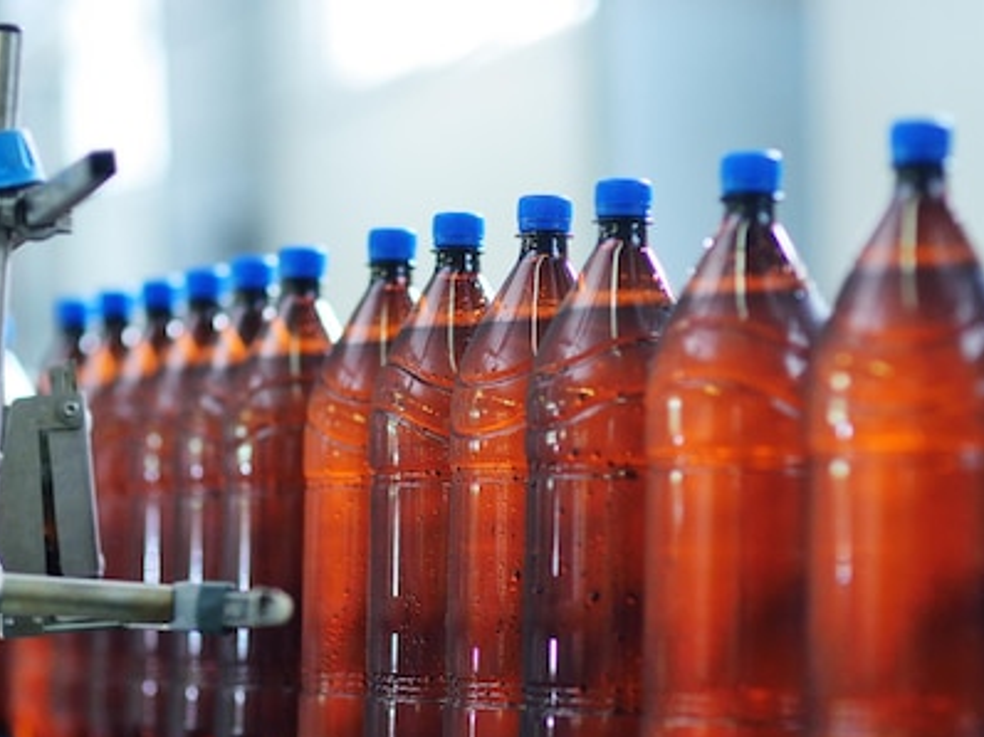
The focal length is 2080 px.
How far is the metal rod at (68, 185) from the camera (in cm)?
156.4
